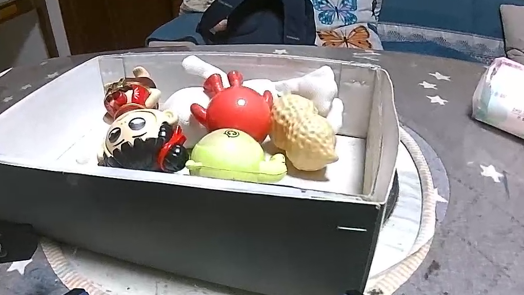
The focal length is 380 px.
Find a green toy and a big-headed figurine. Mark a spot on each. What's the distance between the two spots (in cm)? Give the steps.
Green toy: pixel (227, 154), depth ≈ 22.5 cm
Big-headed figurine: pixel (147, 140), depth ≈ 25.1 cm
Difference in the image plane ≈ 5.4 cm
Depth difference = 25.1 − 22.5 = 2.6 cm
Straight-line distance = √(difference in the image plane² + depth difference²) = √(5.4² + 2.6²) = 6.0 cm
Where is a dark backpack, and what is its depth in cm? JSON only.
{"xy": [261, 13], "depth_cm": 120.3}
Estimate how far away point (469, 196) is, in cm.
23.9
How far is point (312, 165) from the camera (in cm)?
26.0
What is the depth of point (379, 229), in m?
0.15
